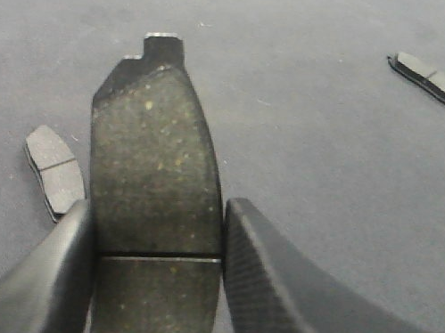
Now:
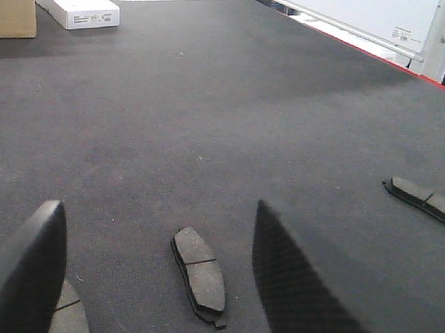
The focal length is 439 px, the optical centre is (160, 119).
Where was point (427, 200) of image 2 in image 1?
[429, 78]
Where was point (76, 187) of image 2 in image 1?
[71, 48]
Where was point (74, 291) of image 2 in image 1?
[69, 150]
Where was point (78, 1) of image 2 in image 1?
out of view
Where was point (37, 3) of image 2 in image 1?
out of view
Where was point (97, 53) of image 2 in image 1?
out of view
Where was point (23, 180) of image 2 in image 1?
[16, 38]
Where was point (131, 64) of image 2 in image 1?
out of view
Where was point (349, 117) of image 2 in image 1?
out of view
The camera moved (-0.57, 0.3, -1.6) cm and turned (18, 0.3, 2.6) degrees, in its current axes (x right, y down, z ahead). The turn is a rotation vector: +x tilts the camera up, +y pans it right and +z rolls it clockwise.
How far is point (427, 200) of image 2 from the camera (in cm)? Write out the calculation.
Match in image 1: (429, 78)
Lens distortion: small
Without the rotation = (429, 78) rotated by (-18, -0.3, -2.6) degrees = (431, 205)
Parallax in y = 205 - 200 = 5 px, too small to triangulate
Depth by eye: about 53.4 cm
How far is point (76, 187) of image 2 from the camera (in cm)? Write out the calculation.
Match in image 1: (71, 48)
Lens distortion: small
Without the rotation = (71, 48) rotated by (-18, -0.3, -2.6) degrees = (69, 191)
Parallax in x = 69 - 76 = -7 px, too small to triangulate
Depth by eye: about 52.3 cm
